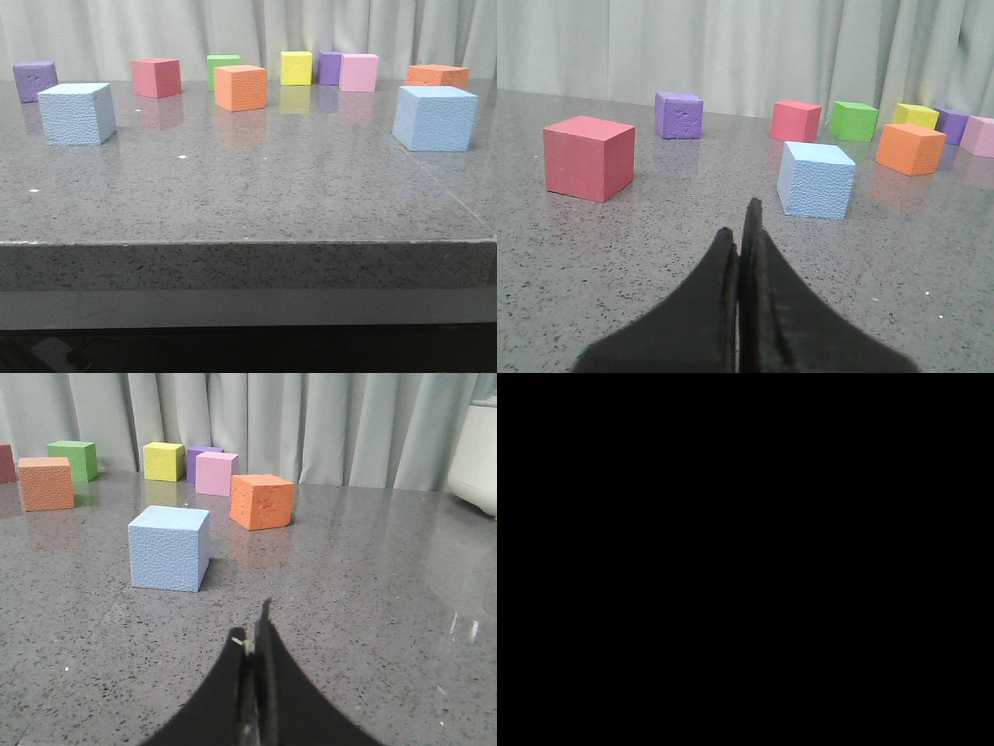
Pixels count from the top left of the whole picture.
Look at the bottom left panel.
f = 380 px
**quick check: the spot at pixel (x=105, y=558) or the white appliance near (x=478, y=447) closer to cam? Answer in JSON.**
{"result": "spot at pixel (x=105, y=558)"}

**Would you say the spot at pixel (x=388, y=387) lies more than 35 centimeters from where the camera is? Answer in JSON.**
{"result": true}

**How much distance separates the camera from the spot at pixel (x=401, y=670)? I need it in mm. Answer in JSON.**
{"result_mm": 261}

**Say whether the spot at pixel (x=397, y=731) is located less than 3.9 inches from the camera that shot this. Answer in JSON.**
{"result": false}

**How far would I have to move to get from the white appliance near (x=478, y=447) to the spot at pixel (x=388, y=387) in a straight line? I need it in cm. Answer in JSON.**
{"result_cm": 19.3}

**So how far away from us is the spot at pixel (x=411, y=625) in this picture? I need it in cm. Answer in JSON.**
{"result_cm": 31.3}

